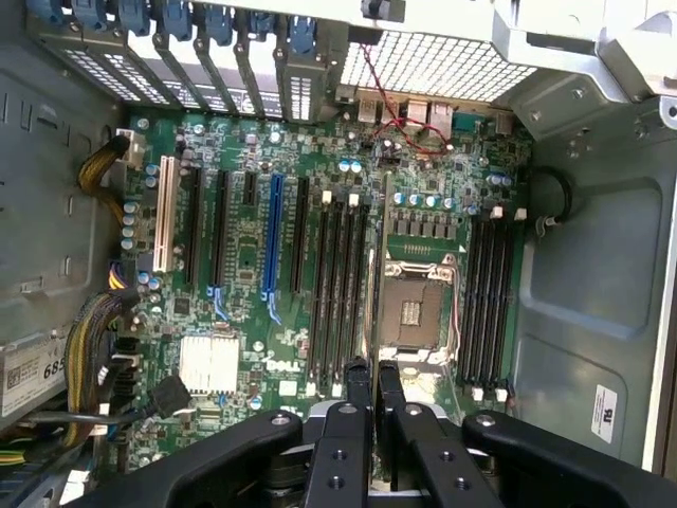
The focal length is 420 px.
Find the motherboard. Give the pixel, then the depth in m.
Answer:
[266,232], 0.328 m

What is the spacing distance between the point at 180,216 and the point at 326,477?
0.280 meters

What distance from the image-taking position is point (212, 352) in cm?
32.0

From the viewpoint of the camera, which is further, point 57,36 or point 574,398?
point 574,398

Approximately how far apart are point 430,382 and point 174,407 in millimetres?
198

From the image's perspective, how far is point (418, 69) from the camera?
25.4 centimetres

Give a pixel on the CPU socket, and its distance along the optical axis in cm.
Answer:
(422, 309), 34.0 cm

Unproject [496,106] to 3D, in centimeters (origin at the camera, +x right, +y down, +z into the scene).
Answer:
(11.7, -11.3, 30.6)

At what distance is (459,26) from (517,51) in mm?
39

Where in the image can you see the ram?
(377,264)

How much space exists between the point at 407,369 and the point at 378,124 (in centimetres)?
19.5

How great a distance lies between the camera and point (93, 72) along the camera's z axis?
0.249 meters

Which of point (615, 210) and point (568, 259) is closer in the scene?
point (615, 210)

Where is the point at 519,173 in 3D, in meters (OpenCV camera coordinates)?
(0.151, -0.071, 0.344)

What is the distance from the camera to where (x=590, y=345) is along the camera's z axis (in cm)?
26.1

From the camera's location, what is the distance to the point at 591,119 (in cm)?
23.5

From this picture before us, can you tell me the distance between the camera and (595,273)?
264 millimetres

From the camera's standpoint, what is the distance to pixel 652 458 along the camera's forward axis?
0.204 m

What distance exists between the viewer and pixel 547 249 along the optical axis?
0.320 m

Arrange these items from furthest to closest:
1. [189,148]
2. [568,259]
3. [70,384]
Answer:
[189,148]
[568,259]
[70,384]
